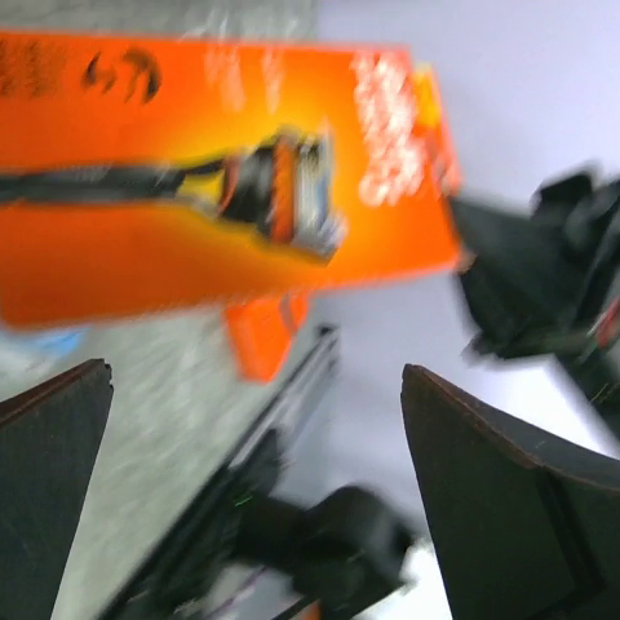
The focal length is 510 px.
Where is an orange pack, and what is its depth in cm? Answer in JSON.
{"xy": [156, 173], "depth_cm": 16.3}
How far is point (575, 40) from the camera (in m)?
0.441
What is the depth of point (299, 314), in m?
0.480
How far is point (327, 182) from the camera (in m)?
0.192
